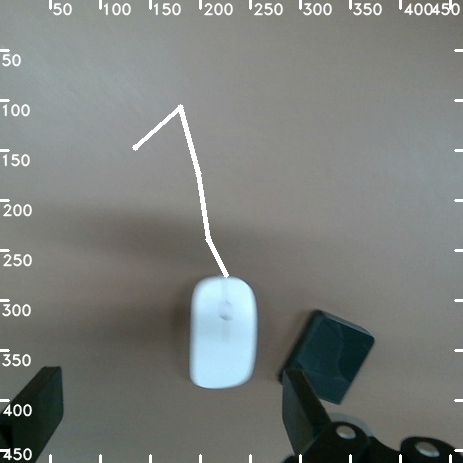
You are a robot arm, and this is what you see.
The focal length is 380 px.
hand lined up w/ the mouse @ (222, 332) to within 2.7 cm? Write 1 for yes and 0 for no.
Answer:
0
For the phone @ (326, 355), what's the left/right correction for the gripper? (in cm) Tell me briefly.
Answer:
Probably 14.2 cm to the right.
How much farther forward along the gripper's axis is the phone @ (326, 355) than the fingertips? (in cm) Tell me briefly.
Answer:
Approximately 20.9 cm.
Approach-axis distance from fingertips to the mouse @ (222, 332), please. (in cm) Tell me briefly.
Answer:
I'd say 18.1 cm.
